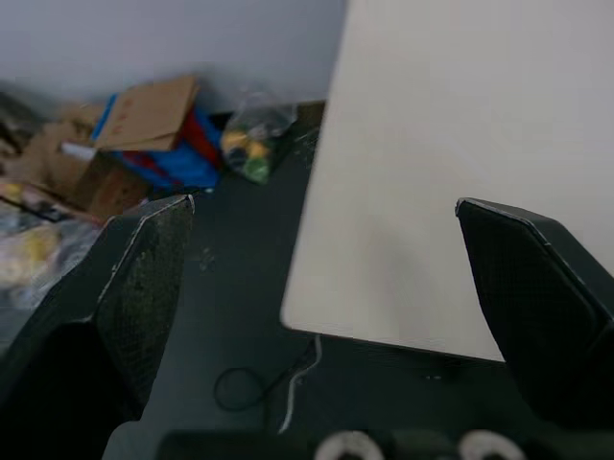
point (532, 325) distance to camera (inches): 2.7
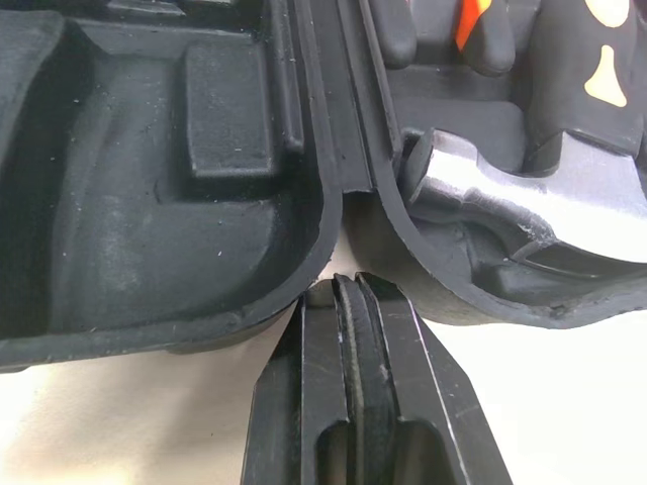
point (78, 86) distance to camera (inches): 4.1
